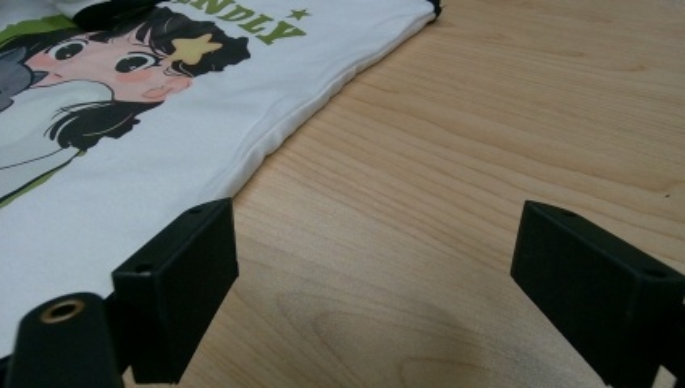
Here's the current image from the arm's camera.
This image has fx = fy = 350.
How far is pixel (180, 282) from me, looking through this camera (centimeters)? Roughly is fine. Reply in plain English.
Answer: Around 7 centimetres.
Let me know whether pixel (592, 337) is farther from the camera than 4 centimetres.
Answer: yes
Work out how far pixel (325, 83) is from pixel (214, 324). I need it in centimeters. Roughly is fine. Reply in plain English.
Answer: About 13 centimetres, straight-line.
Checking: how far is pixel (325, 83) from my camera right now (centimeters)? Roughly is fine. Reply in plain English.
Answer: Pixel (325, 83) sits about 19 centimetres away.
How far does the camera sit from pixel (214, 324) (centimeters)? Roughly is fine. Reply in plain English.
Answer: 11 centimetres from the camera.
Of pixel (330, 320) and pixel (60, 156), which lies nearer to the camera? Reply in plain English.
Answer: Pretty sure it's pixel (330, 320).
